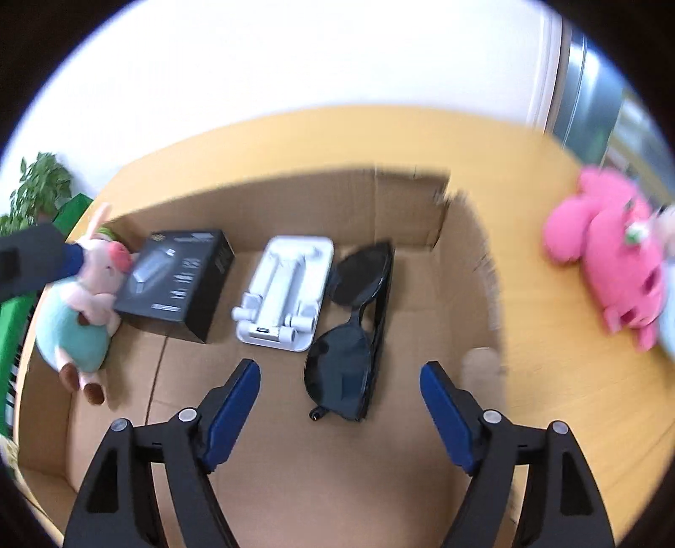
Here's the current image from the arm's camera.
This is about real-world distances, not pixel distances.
> distance from the spot at (464, 431) to the spot at (211, 327)? No need to be exact.
24 cm
> By what amount is the spot at (535, 227) deeper than the spot at (191, 246)? No need to be exact.
6 cm
> distance camera the spot at (464, 431)
No need to be exact.
7 cm
> please estimate depth for the spot at (211, 327)
No need to be exact.
24 cm
